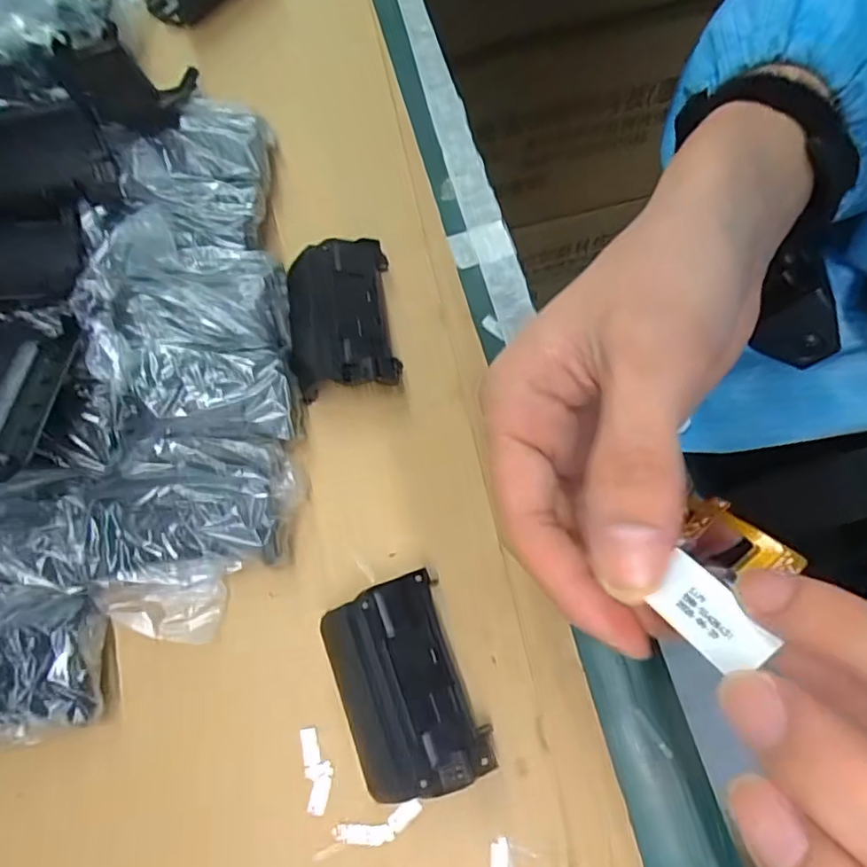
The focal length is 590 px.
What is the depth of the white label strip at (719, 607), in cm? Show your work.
Edge pixels: (665, 573), (764, 664)
Actual span: about 3.3 cm
Span in the image = sqrt((764 - 665)^2 + (664 - 573)^2) = 134 px
Distance = focal length * actual span / span in the image = 590 * 3.3 / 134 = 14.5 cm
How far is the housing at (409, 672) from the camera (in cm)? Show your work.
Edge pixels: (365, 589), (442, 796)
Actual span: about 8.1 cm
Span in the image = sqrt((442 - 365)^2 + (796 - 589)^2) = 221 px
Distance = focal length * actual span / span in the image = 590 * 8.1 / 221 = 21.6 cm
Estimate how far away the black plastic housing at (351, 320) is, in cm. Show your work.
Edge pixels: (344, 239), (344, 385)
Actual span: about 6.6 cm
Span in the image = 385 - 239 = 146 px
Distance = focal length * actual span / span in the image = 590 * 6.6 / 146 = 26.7 cm
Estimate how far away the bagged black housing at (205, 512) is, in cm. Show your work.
Edge pixels: (85, 502), (300, 502)
Actual span: about 8.6 cm
Span in the image = 300 - 85 = 215 px
Distance = focal length * actual span / span in the image = 590 * 8.6 / 215 = 23.6 cm
